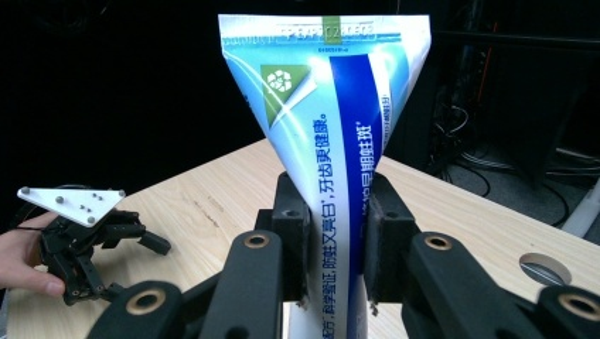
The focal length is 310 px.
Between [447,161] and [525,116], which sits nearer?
[525,116]

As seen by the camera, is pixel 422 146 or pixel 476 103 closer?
pixel 422 146

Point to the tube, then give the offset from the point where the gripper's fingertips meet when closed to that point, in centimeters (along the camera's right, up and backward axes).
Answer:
[338, 154], offset (0.1, 1.0, 3.3)

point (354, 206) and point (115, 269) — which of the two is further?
point (115, 269)

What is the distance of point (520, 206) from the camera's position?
4.464 feet

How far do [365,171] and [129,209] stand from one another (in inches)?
21.67

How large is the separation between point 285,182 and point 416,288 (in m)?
0.045

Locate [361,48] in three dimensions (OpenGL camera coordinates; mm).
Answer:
(16, 32, -82)

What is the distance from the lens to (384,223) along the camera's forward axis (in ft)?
0.239

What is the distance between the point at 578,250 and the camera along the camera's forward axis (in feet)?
1.214

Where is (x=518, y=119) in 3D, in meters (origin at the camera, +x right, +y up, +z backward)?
(0.997, 0.228, -1.389)

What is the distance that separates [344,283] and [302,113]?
0.048 m

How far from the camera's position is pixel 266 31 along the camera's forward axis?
0.081 m

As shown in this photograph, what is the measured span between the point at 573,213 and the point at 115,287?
1.633 m

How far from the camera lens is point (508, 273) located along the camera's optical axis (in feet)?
1.164

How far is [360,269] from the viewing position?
0.284 feet

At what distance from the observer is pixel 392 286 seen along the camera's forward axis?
0.077 metres

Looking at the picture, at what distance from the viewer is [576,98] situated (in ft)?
3.575
